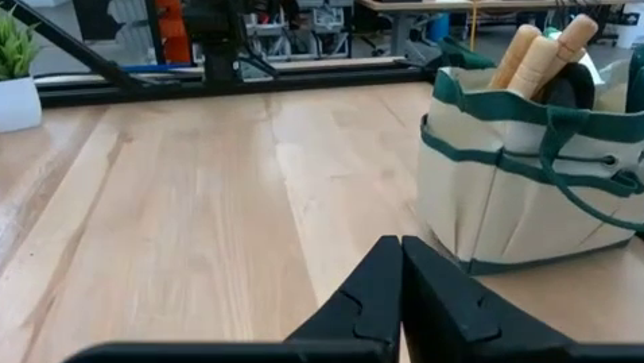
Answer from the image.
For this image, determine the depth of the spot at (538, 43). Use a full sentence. Looking through the camera, the spot at (538, 43) is about 26.9 cm away.
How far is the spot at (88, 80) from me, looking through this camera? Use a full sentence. The depth of the spot at (88, 80) is 74.0 cm.
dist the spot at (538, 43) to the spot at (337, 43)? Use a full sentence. The actual distance between the spot at (538, 43) and the spot at (337, 43) is close to 220.9 cm.
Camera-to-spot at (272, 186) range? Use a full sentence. In this image, the depth of the spot at (272, 186) is roughly 47.3 cm.
